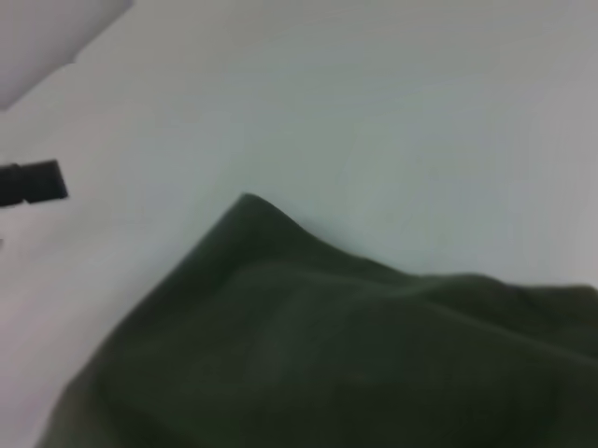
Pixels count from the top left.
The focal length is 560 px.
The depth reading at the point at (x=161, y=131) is 0.49 m.
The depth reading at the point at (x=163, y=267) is 0.35 m.
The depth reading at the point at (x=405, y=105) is 0.38 m.
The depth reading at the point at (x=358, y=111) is 0.39 m.
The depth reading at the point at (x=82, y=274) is 0.39 m.
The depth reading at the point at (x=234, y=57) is 0.54 m.
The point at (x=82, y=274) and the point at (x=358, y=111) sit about 0.22 m from each other.
